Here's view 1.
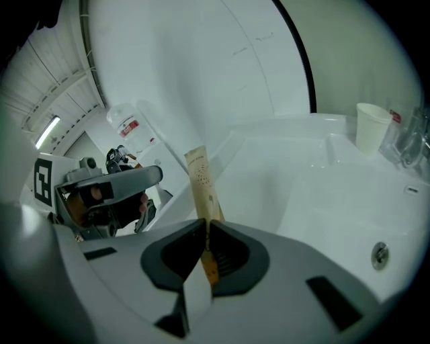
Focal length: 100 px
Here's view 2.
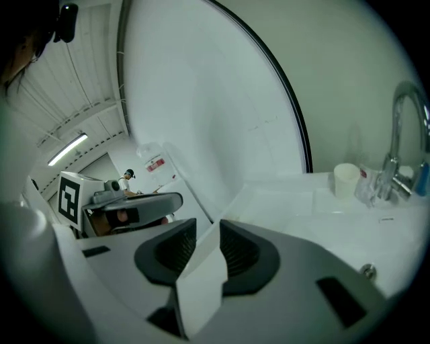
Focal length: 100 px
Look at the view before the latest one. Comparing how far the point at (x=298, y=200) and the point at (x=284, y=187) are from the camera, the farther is the point at (x=284, y=187).
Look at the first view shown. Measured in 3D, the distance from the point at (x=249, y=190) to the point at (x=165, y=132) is 0.781 m.
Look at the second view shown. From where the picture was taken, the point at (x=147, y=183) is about 3.133 m away.
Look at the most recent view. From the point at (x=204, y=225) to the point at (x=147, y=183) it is 2.986 m.
